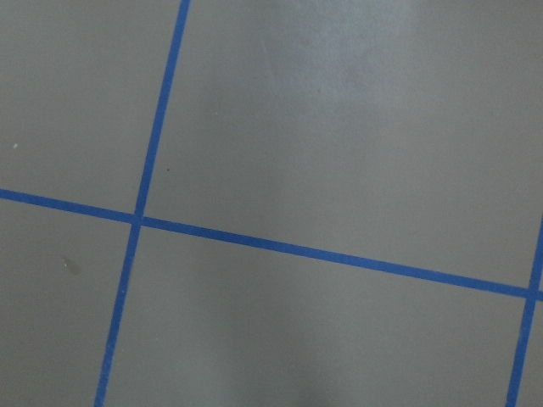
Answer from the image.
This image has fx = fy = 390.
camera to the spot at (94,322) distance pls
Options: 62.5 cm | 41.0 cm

41.0 cm

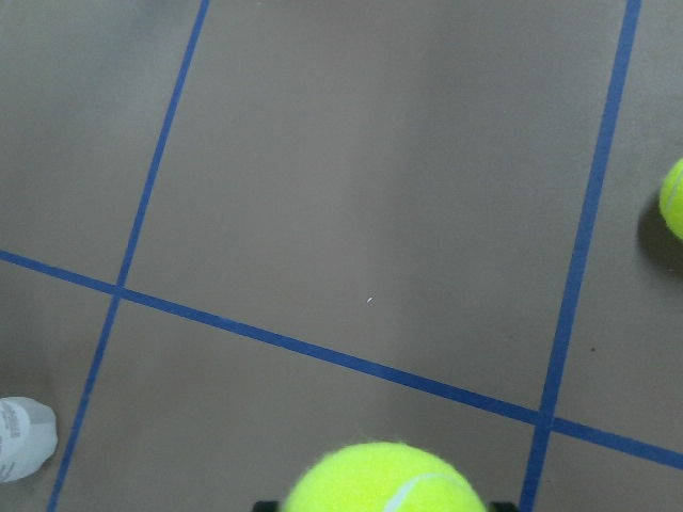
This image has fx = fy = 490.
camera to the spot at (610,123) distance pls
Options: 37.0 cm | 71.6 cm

37.0 cm

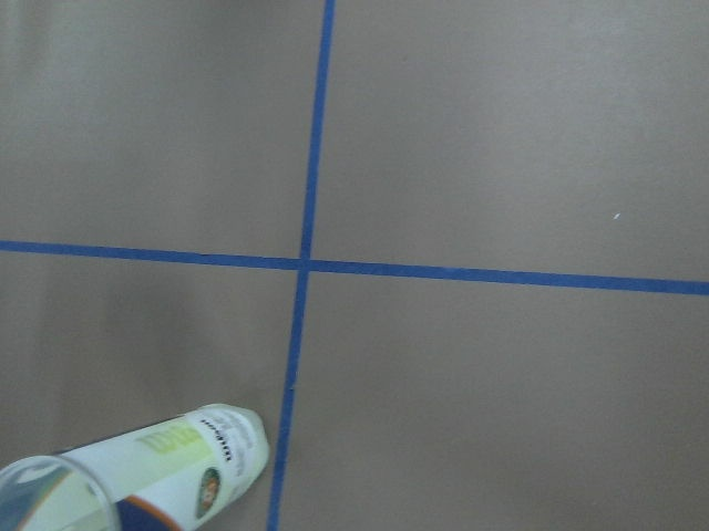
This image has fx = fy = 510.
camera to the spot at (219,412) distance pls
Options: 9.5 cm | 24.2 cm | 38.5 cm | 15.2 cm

38.5 cm

